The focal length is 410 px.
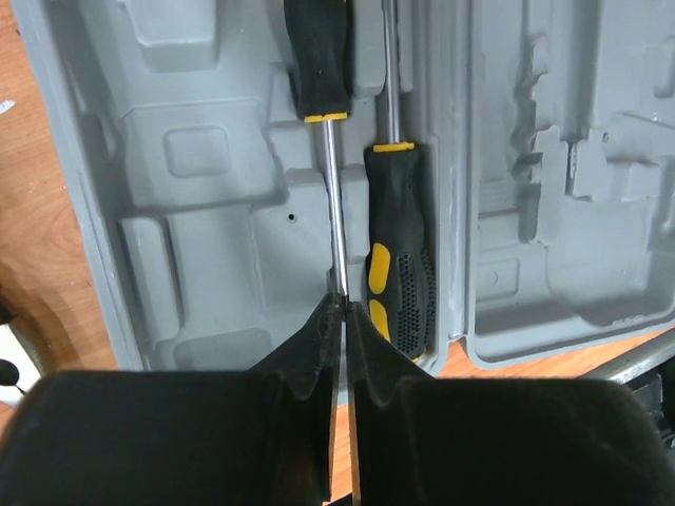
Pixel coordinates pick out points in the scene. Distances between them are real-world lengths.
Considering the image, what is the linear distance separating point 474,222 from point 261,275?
0.264 ft

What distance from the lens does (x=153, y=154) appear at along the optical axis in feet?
0.45

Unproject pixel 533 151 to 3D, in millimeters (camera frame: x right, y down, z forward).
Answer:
(74, -41, 159)

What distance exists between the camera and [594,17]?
153 mm

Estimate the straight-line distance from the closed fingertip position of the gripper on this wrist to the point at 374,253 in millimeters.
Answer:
23

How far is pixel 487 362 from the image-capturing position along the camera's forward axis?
0.574ft

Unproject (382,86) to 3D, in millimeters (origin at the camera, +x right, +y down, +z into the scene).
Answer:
(13, -56, 137)

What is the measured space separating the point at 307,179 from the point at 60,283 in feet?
0.32

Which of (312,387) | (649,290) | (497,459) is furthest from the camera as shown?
(649,290)

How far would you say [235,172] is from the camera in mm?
144

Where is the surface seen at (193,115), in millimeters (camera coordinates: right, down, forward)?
(-50, -47, 136)

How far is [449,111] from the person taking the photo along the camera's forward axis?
0.14m

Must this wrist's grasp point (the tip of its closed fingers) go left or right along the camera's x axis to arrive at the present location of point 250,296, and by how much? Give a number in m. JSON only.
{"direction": "left", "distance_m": 0.034}

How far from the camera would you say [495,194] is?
17.1 cm

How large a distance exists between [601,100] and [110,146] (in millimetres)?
180

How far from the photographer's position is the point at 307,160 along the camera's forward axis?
0.465 ft

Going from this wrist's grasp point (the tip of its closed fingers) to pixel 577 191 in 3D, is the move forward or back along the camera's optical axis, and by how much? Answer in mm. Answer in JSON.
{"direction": "forward", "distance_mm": 21}

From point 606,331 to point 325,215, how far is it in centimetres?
14.5

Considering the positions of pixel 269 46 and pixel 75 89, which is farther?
pixel 269 46

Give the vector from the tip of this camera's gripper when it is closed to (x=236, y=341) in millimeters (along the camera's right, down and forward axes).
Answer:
(-41, 14, 10)

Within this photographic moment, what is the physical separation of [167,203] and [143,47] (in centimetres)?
4.9

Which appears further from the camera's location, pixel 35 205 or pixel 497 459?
pixel 35 205

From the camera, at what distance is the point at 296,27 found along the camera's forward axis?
122mm

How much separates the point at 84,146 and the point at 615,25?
18.9 centimetres

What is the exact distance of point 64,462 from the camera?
0.098 ft

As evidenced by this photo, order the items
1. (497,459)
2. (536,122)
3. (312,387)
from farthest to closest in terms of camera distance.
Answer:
(536,122) > (312,387) > (497,459)
